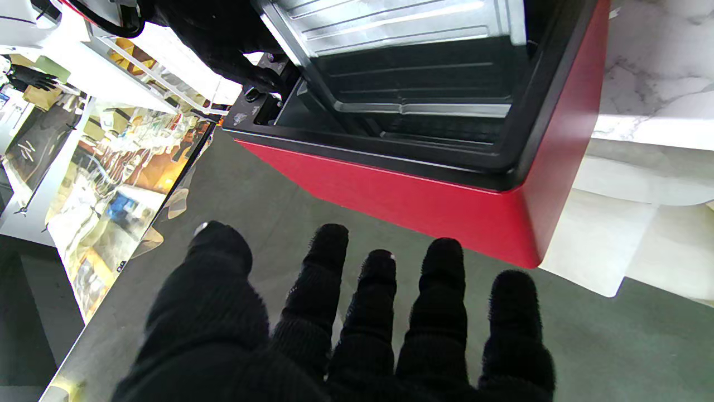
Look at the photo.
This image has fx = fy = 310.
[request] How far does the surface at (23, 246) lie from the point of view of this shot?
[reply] 4116 mm
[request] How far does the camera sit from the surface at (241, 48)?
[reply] 292 mm
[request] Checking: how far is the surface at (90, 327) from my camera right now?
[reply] 882 mm
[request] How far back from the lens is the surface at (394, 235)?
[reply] 643 mm
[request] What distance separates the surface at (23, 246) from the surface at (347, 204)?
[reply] 5861 mm
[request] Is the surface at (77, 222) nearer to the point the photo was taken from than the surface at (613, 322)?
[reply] nope
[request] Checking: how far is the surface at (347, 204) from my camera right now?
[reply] 402 mm
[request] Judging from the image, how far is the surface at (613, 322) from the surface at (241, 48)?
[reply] 588 mm
